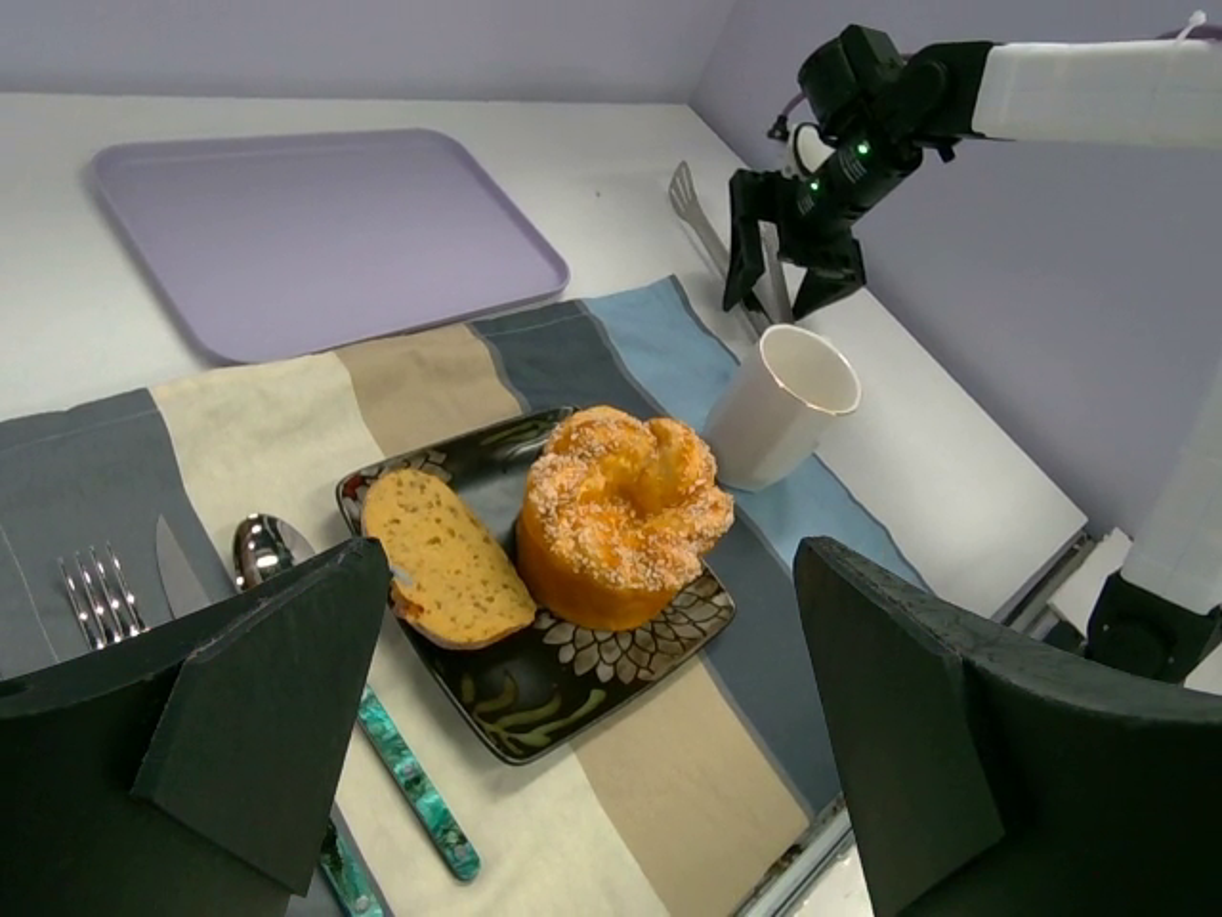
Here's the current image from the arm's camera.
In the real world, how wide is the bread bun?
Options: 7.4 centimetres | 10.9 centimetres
10.9 centimetres
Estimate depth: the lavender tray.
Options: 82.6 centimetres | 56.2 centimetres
56.2 centimetres
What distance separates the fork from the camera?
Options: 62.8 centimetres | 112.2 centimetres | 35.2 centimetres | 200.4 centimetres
35.2 centimetres
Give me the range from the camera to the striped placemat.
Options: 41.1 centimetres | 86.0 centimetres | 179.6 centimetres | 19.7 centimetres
41.1 centimetres
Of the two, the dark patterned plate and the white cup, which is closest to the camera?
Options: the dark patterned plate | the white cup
the dark patterned plate
